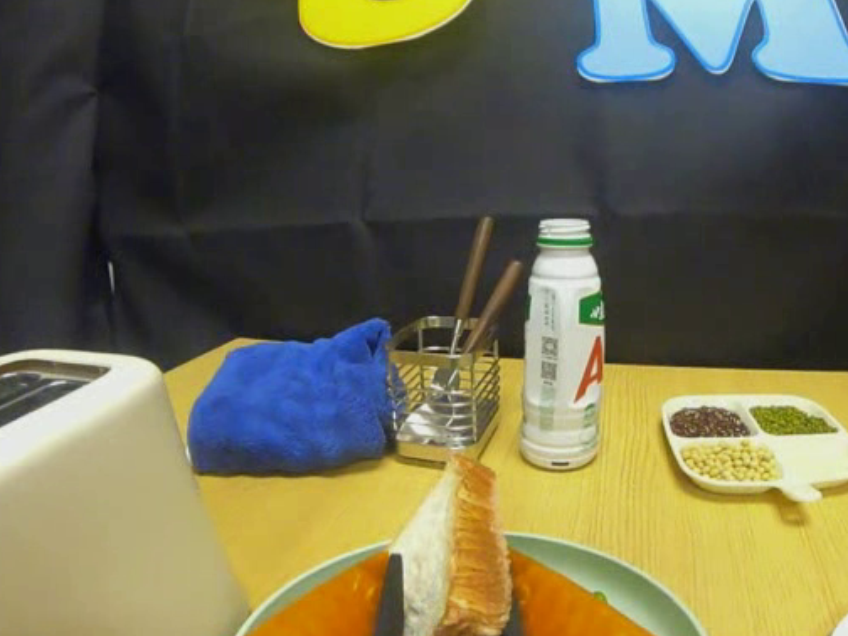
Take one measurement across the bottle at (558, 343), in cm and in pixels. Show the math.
Actual size ~ 5.8 cm
Edge pixels: (523, 342), (604, 346)
Size in the image = sqrt((604 - 523)**2 + (346 - 342)**2) = 81 px
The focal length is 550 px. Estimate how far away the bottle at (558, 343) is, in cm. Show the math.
Distance from the camera = focal length * actual size / size in the image = 550 * 5.8 / 81 = 39.4 cm
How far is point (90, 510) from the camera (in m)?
0.143
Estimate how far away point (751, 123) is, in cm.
50.7
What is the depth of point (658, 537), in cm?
30.7
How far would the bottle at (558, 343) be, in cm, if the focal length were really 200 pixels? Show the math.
Distance from the camera = focal length * actual size / size in the image = 200 * 5.8 / 81 = 14.3 cm
